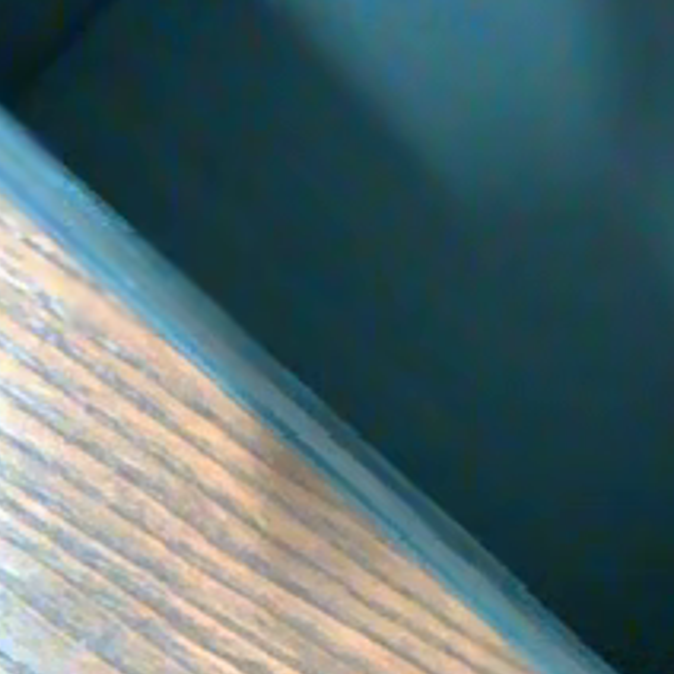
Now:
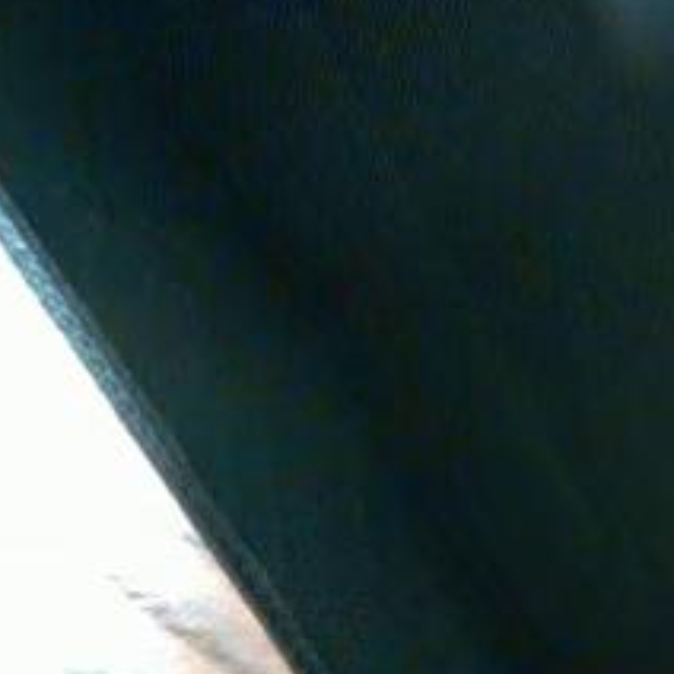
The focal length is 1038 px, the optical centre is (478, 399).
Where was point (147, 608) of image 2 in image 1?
out of view
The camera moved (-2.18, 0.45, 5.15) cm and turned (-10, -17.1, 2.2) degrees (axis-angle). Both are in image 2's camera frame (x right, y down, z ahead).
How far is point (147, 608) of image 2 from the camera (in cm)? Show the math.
In image 1: out of view, so can't triangulate
Depth by eye ≈ 15.1 cm
